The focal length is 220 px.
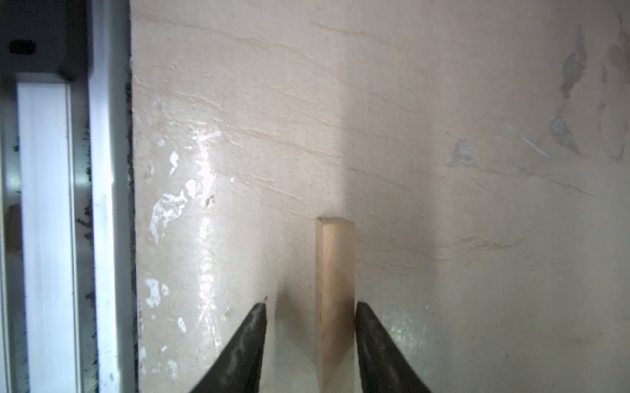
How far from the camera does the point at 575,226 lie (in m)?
0.138

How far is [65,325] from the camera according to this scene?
0.106 meters

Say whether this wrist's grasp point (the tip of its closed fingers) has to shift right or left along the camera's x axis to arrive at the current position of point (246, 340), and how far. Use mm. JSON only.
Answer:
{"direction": "left", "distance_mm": 20}

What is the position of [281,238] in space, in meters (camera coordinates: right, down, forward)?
(-0.016, 0.022, 0.117)

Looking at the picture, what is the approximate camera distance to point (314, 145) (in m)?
0.119

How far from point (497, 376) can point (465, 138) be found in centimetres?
13.4

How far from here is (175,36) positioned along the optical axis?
111 millimetres

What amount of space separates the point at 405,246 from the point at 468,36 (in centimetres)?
12.1

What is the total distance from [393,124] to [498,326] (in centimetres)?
12.9

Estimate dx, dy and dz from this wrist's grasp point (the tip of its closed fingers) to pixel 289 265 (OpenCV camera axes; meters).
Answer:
(-0.011, -0.015, 0.023)

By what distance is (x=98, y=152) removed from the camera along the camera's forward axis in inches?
4.24

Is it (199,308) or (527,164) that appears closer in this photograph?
(199,308)

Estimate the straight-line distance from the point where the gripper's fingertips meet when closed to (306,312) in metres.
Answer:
0.026

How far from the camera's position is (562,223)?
0.450 ft

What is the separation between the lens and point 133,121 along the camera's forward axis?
108mm

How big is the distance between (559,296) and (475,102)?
12.4 centimetres

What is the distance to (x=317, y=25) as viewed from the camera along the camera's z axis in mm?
119

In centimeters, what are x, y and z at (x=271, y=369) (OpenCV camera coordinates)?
(-2.1, 8.6, 11.6)

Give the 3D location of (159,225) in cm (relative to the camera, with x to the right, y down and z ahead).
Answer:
(-7.5, 1.5, 11.0)

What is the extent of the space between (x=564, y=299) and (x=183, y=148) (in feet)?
0.779

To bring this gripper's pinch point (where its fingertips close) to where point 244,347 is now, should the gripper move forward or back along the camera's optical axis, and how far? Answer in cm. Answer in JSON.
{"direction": "back", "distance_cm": 2.5}

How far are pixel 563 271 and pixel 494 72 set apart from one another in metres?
0.122

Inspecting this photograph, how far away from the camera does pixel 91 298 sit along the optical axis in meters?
0.109

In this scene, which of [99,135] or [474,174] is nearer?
[99,135]
